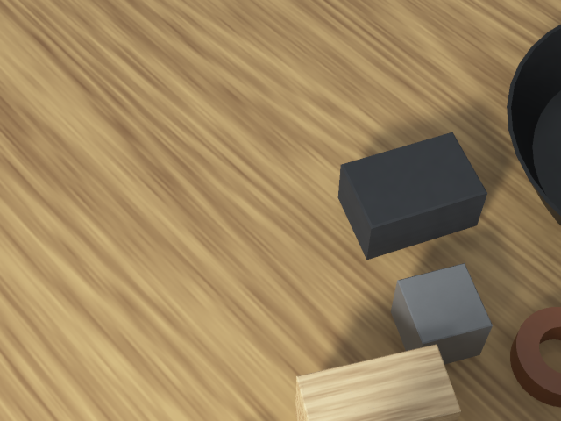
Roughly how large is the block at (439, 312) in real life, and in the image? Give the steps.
Real size: about 6.0 cm
Opposite edges: (429, 272), (453, 361)
Size in pixels = sqrt((453 - 429)^2 + (361 - 272)^2) = 92 px
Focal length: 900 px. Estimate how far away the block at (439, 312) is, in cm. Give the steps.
Depth = focal length * real size / size in pixels = 900 * 6.0 / 92 = 58.7 cm
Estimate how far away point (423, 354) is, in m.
0.508
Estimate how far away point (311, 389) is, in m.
0.497
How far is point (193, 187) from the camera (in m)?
0.649
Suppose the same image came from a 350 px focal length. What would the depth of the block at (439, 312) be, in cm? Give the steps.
Depth = focal length * real size / size in pixels = 350 * 6.0 / 92 = 22.8 cm
